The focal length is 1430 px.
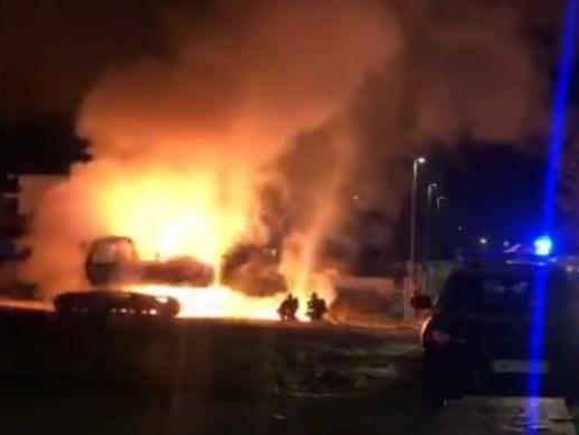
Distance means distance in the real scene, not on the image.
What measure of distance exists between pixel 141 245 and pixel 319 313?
5038 mm

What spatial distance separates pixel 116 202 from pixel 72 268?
2097mm

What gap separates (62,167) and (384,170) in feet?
52.2

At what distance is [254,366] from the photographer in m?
17.3

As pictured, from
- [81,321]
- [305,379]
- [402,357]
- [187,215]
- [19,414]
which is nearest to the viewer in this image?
[19,414]

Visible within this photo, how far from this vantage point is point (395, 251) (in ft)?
222

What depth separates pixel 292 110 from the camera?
35096 mm

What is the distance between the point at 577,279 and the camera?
45.1 ft

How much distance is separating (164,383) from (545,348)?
4.41 m

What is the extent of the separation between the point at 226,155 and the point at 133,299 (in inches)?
366

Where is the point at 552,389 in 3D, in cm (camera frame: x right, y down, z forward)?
(233, 152, 1272)

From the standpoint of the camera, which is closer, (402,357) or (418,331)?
(402,357)

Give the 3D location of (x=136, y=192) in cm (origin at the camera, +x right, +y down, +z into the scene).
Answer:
(-367, -59, 3416)

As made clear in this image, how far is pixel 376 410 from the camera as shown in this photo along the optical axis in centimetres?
1420

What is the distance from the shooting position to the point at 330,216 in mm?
38417

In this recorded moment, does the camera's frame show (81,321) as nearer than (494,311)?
No

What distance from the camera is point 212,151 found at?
113 feet

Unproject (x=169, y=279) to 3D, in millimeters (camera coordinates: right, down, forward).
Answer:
(-2527, 1311, 30199)

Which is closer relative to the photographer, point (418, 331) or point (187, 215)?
point (418, 331)

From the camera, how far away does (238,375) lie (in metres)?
16.4

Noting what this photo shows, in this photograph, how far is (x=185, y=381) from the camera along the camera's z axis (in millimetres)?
15452

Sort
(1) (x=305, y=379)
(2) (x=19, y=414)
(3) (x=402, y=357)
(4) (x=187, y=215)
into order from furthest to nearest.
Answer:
(4) (x=187, y=215), (3) (x=402, y=357), (1) (x=305, y=379), (2) (x=19, y=414)

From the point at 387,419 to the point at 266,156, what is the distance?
72.4 ft
